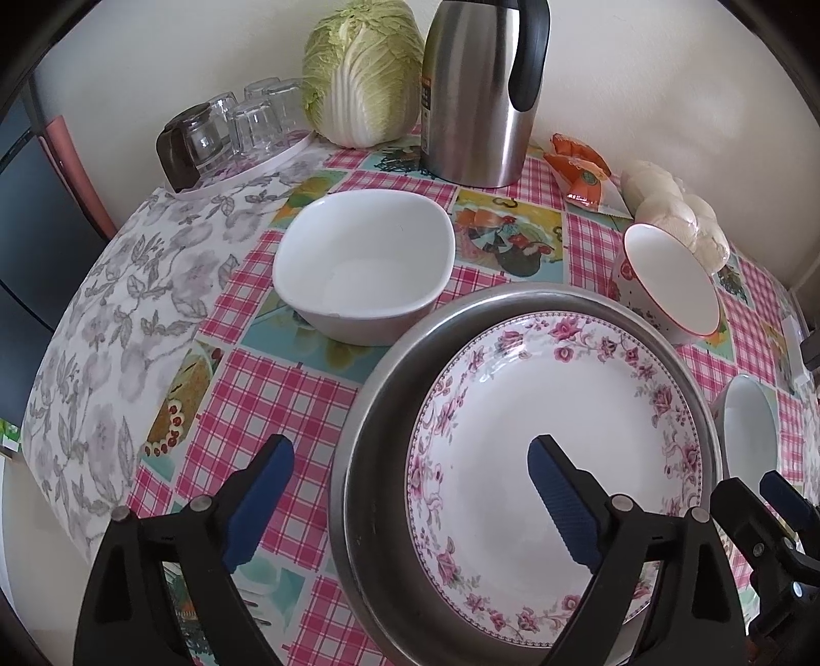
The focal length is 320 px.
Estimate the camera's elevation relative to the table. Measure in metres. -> 0.193m
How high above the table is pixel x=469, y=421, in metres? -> 0.035m
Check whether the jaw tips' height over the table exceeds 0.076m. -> no
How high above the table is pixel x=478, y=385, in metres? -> 0.038m
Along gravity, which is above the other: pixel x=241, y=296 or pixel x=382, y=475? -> pixel x=382, y=475
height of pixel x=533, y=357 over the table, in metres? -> 0.037m
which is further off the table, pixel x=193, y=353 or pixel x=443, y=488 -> pixel x=443, y=488
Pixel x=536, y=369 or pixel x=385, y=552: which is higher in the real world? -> pixel x=385, y=552
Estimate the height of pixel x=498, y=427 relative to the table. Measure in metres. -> 0.030m
